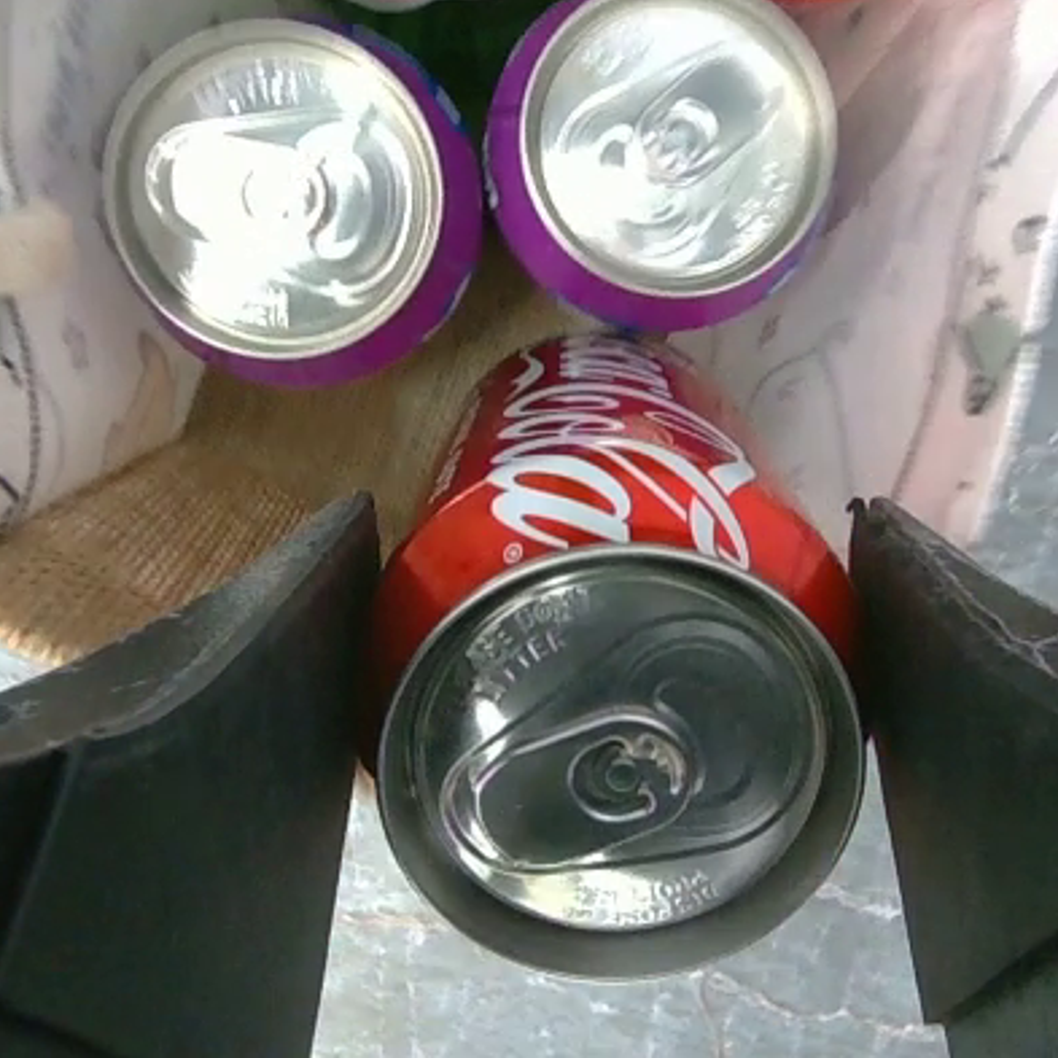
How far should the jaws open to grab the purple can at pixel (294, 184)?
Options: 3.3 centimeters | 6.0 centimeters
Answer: 6.0 centimeters
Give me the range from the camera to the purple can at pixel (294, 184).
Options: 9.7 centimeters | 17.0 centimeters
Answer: 17.0 centimeters
